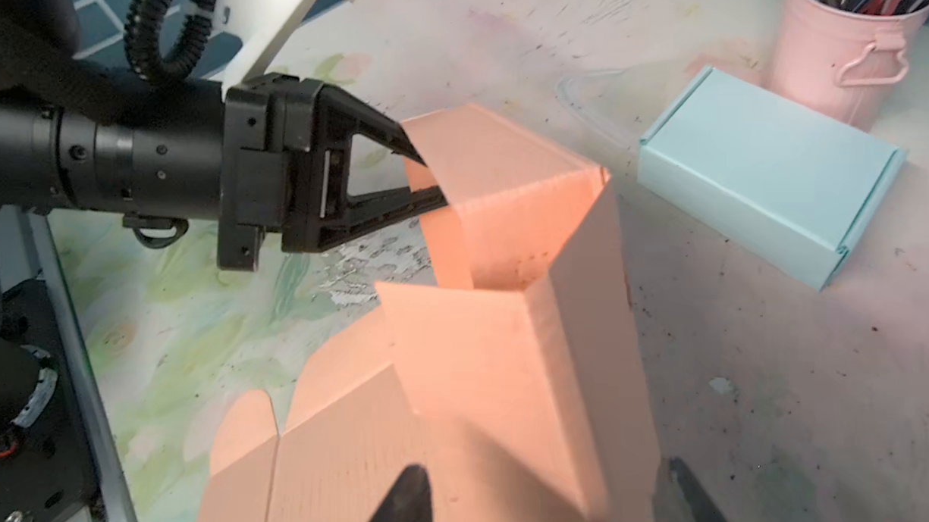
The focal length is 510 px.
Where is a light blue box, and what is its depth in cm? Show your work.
Location: (758, 164)
Edge pixels: (724, 234), (799, 105)
Span in the image = sqrt((799 - 724)^2 + (234 - 105)^2) = 149 px
Physical span: about 11.1 cm
Depth = focal length * physical span / span in the image = 510 * 11.1 / 149 = 38.0 cm
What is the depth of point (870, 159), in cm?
35.6
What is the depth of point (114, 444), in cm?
33.7
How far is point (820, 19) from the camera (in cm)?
34.6
